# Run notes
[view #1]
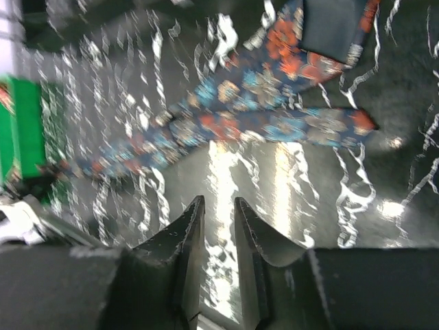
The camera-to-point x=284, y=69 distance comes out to 0.256 meters.
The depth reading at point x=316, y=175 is 0.249 meters.
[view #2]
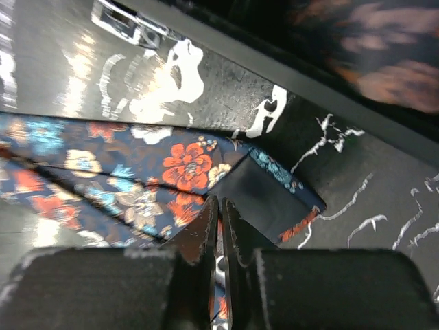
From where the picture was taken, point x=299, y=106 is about 0.142 meters away.
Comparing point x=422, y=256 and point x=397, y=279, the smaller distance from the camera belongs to point x=397, y=279.
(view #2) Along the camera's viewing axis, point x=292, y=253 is 0.034 meters out.
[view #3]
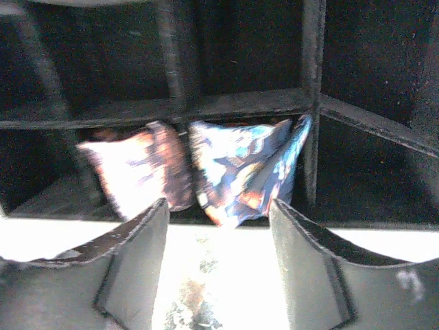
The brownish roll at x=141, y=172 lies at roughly 0.178 meters from the camera.
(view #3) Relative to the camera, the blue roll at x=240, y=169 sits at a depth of 0.169 meters.
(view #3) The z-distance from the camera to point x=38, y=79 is 0.239 meters.
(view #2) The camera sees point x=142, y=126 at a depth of 0.166 meters.
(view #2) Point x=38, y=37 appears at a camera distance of 0.169 meters.
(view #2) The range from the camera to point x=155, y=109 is 0.163 meters.
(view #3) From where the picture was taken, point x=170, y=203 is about 0.188 meters away.
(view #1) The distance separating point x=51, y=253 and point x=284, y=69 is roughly 0.258 meters.
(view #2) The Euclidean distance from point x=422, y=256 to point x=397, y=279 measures 0.151 meters.
